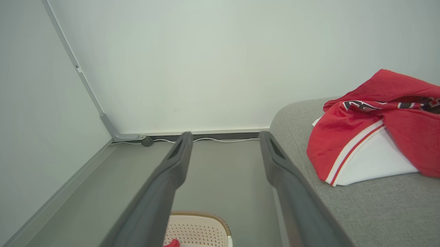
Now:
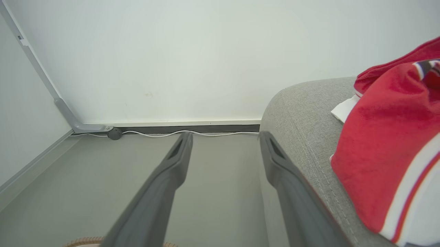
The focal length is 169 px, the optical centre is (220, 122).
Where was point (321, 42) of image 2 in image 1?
[314, 66]
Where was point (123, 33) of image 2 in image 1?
[160, 63]
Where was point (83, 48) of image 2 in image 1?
[127, 74]
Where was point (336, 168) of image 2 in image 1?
[308, 154]
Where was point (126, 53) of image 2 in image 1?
[161, 78]
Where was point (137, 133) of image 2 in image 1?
[166, 140]
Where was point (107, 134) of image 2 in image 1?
[140, 142]
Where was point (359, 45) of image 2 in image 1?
[345, 68]
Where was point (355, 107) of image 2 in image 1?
[316, 123]
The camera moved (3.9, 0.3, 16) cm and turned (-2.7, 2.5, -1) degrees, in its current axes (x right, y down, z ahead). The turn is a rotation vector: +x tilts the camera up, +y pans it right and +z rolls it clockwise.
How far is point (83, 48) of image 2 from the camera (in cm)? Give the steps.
Same point in image 1: (127, 74)
Lens distortion: too large to triangulate
Depth by eye ~ 61.2 cm
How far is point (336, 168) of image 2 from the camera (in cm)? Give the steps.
Same point in image 1: (308, 154)
Lens distortion: small
With the camera's turn undone = (308, 154) rotated by (2.7, -2.5, 1) degrees = (298, 147)
Parallax in x = 298 - 336 = -38 px
Pixels from centre = 298 - 220 = 78 px
Depth = (focal length * move right - pixels from centre * move ahead) / parallax = (169 * 3.9 - 78 * 16) / (-38) = (659.1 - 1248) / (-38) = -588.9 / (-38) = 15.5 cm
